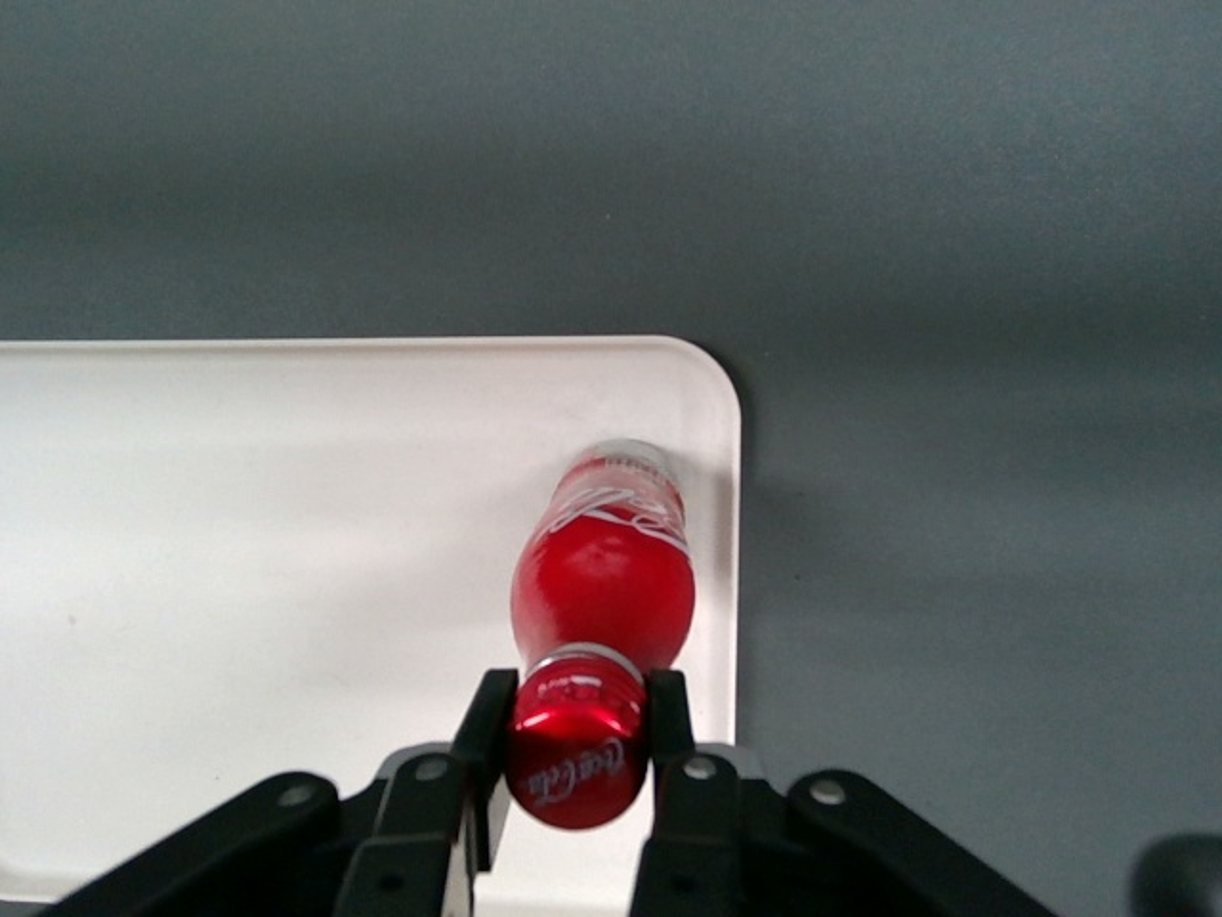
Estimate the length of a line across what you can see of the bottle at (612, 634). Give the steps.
Real span ≈ 4.3 cm
Endpoints: (514, 631), (684, 637)
Apparent span = √((684 - 514)² + (637 - 631)²) = 170 px
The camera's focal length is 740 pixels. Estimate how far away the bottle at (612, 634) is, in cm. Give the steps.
Distance = focal length · real span / apparent span = 740 · 4.3 / 170 = 18.7 cm
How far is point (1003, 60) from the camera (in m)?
0.28
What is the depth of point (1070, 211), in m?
0.28
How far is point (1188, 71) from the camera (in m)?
0.27
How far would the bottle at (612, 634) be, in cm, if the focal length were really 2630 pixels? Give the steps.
Distance = focal length · real span / apparent span = 2630 · 4.3 / 170 = 66.5 cm
